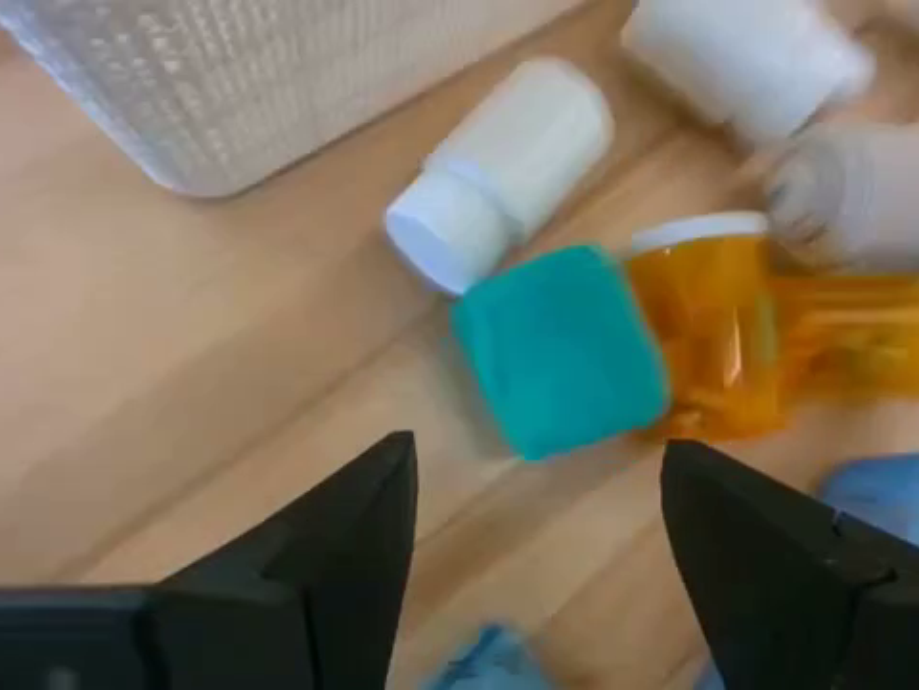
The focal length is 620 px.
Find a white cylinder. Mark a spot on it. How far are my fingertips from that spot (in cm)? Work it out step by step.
Where the fingertips would meet: pixel (541, 460), depth ~ 11.0 cm
White cylinder: pixel (757, 58), depth ~ 21.7 cm
Forward = object depth - fingertip depth = 21.7 - 11.0 = 10.7 cm
Right of the fingertips ~ 8.6 cm
Down from the fingertips ~ -12.3 cm
Total distance = sqrt(forward**2 + right**2 + down**2) = sqrt(10.7**2 + 8.6**2 + (-12.3)**2) = 18.4 cm
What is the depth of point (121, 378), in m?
0.186
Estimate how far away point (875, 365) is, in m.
0.205
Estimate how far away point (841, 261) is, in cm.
21.0
